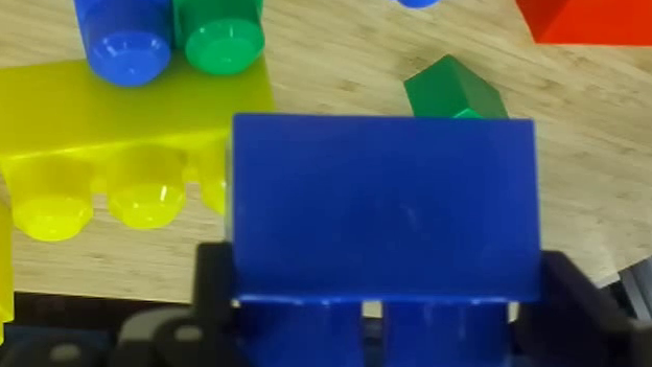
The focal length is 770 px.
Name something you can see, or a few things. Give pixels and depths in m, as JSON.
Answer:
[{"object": "solid blue block", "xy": [385, 206], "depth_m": 0.156}]

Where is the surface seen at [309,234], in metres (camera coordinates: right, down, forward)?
(-0.003, 0.010, 0.152)

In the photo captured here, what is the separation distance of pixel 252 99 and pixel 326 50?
155 mm

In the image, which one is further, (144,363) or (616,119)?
(616,119)

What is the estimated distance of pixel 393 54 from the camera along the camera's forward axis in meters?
0.427

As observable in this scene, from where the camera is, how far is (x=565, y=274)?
156 mm

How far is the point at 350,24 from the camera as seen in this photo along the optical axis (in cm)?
39.6

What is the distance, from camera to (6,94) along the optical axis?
255 mm

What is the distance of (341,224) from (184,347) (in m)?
0.048

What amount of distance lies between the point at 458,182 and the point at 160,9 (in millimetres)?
133

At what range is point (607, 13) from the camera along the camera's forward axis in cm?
39.0

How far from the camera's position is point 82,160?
0.249 metres

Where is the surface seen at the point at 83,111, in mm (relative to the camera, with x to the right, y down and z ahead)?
(-82, -25, 254)

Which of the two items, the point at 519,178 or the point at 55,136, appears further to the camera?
the point at 55,136

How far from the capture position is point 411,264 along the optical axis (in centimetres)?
15.3

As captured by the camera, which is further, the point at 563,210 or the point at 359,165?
the point at 563,210

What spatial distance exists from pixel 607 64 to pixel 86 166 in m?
0.353

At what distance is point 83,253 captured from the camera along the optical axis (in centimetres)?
55.4
